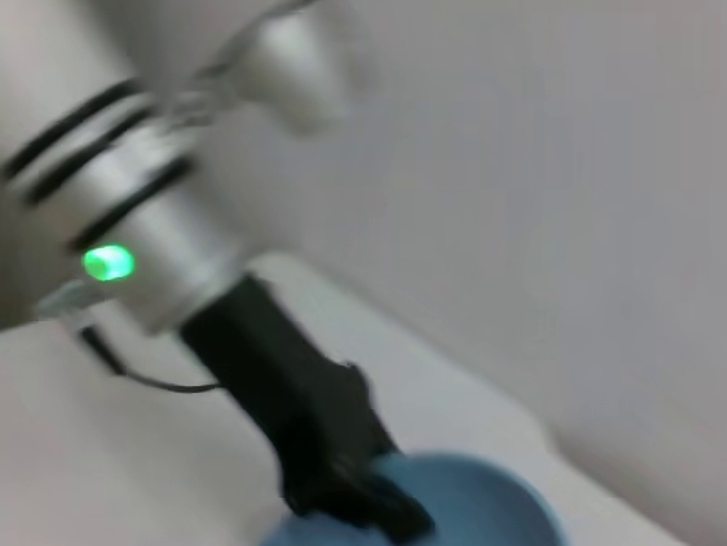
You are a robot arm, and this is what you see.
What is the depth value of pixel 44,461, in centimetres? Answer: 60.3 centimetres
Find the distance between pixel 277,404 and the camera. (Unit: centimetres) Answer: 37.5 centimetres
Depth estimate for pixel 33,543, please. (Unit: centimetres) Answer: 53.7 centimetres
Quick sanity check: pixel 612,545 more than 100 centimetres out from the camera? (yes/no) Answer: No
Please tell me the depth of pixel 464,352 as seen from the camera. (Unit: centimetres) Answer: 68.1 centimetres
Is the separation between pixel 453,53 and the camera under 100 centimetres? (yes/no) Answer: Yes
